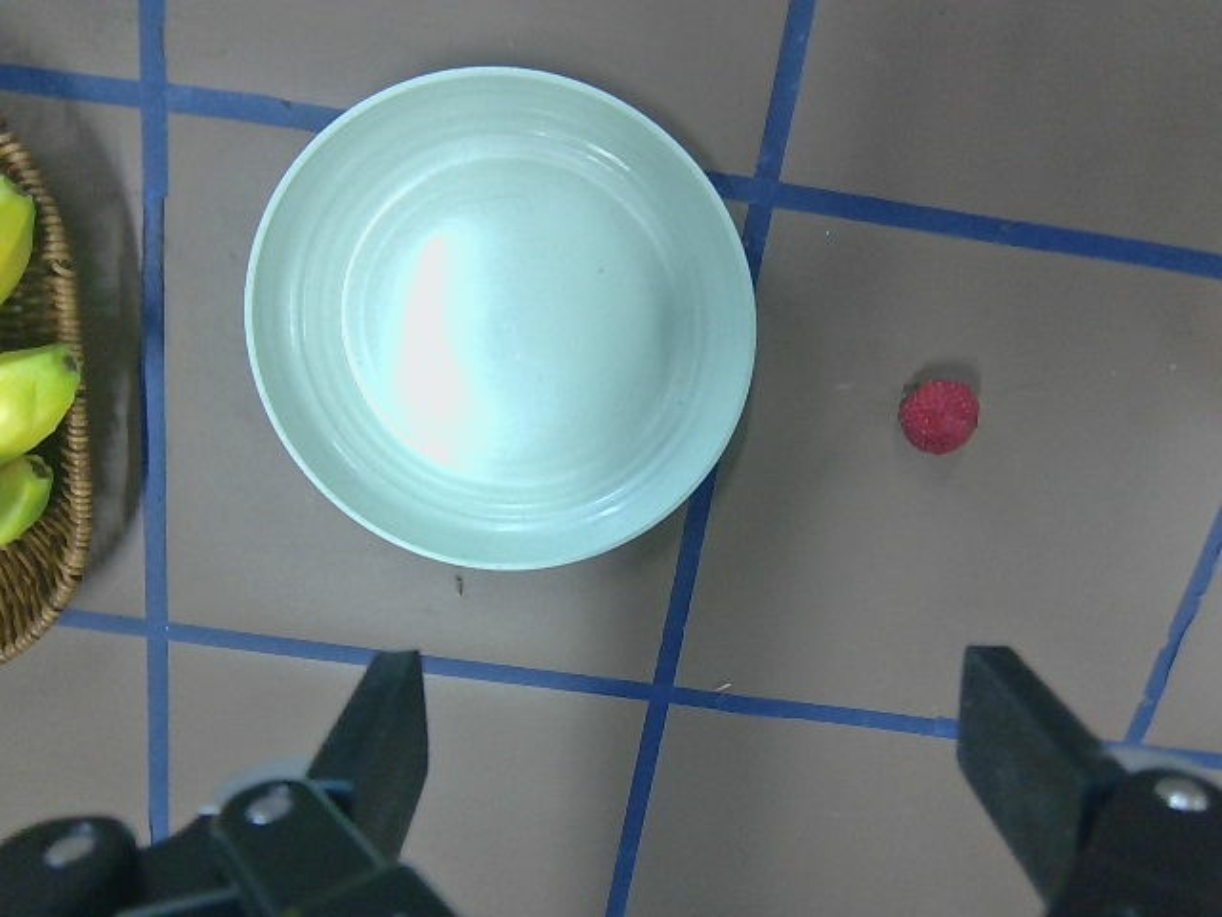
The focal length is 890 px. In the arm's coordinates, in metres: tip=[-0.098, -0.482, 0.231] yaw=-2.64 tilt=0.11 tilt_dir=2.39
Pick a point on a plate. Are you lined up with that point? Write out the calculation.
Plate: pixel (503, 300)
Where the gripper would land: (646, 384)
Error right in the image ≈ -0.059 m
Error up in the image ≈ 0.037 m
Image right, in the arm's axes = (cos(yaw), sin(yaw)) = (cos(-2.64), sin(-2.64)) = (-0.877, -0.481)
Image up, in the arm's axes = (-sin(yaw), cos(yaw)) = (0.481, -0.877)
Move = error right × image right + error up × image up = -0.059 × (-0.877, -0.481) + 0.037 × (0.481, -0.877) = (0.070, -0.004) m
Target = tip + move = (-0.098, -0.482) + (0.070, -0.004) = (-0.028, -0.486) m
Distance to move = √(0.070² + (-0.004)²) = 0.070 m
Lined up (within 0.02 m)? 0.070 ≥ 0.02, so no
